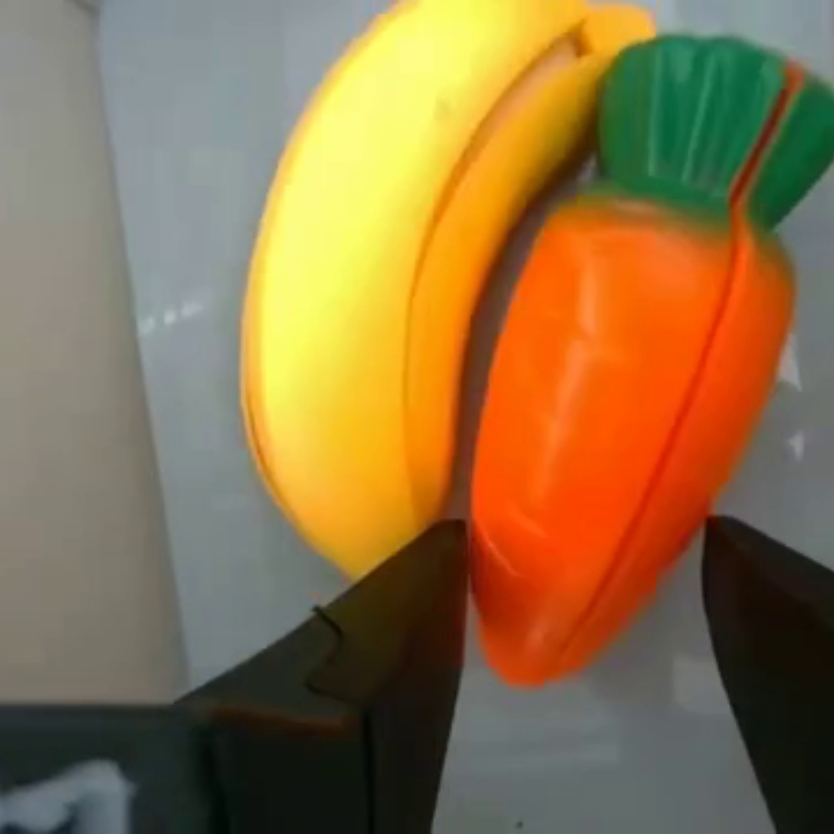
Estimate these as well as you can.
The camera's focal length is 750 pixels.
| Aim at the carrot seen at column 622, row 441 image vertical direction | up |
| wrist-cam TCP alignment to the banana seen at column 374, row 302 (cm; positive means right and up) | (-3, 3) |
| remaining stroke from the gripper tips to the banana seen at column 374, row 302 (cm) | 1 |
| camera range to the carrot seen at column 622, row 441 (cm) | 10 |
